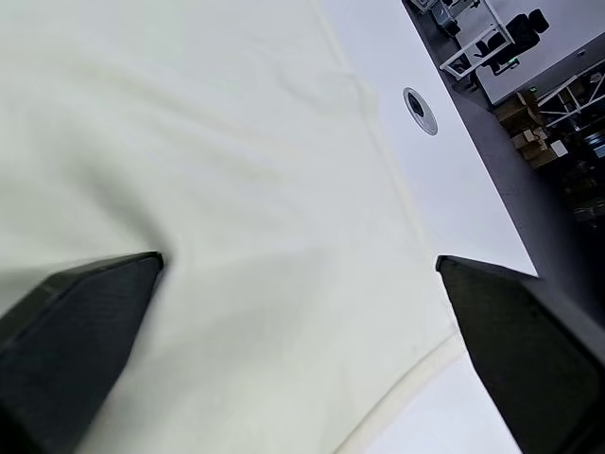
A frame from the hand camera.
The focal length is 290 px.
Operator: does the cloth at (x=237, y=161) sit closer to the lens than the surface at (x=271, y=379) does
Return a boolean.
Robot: False
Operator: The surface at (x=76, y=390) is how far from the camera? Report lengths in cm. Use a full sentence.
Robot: The image puts the surface at (x=76, y=390) at a depth of 6.3 centimetres.
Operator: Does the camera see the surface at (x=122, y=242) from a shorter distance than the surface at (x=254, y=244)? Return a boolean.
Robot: True
